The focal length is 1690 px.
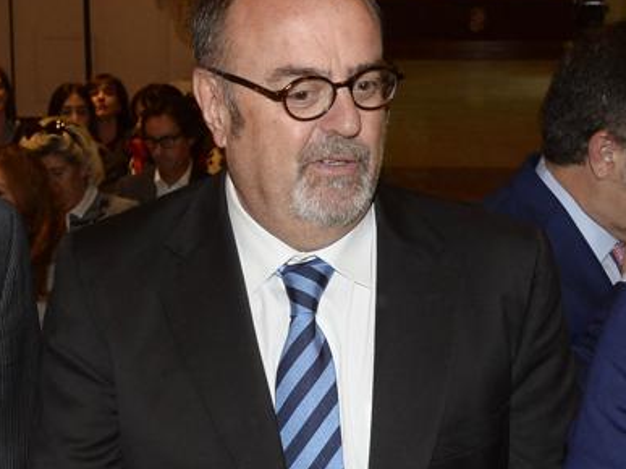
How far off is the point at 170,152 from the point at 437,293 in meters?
5.74

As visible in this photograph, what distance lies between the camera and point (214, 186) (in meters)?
2.35

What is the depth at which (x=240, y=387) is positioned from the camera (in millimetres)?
2130

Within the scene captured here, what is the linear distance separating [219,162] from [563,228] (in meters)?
4.68

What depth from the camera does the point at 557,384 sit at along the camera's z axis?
2279mm

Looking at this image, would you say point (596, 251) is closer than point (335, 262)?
No

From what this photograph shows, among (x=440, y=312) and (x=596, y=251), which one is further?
(x=596, y=251)

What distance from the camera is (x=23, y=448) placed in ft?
7.87

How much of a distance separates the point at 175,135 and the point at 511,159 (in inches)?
223

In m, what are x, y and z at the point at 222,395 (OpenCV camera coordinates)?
(-0.11, 0.20, 2.13)

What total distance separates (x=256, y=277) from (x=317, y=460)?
10.2 inches

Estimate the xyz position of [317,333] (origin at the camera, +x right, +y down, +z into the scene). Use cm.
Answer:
(1, 13, 218)

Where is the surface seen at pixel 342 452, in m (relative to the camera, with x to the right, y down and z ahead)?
(0.04, 0.28, 2.15)

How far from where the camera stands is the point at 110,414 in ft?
7.07

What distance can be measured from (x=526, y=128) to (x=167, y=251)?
12.5 m

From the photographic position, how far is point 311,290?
2.19 m

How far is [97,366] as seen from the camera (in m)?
2.16

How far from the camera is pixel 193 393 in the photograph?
2.13 meters

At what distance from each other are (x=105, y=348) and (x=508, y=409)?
539mm

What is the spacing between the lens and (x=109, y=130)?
9.78 metres
